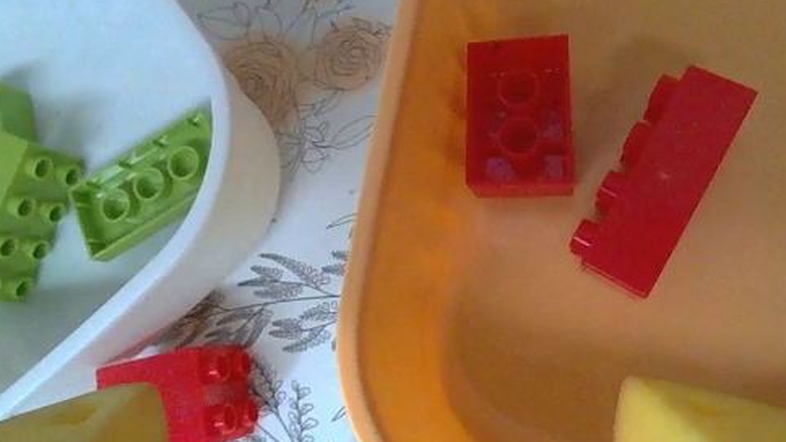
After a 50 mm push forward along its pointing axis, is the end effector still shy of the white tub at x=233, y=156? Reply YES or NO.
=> YES.
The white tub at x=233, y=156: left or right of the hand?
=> Left.
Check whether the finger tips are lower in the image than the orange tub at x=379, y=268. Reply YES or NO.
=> YES.
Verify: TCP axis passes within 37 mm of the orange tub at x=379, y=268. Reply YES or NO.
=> YES.
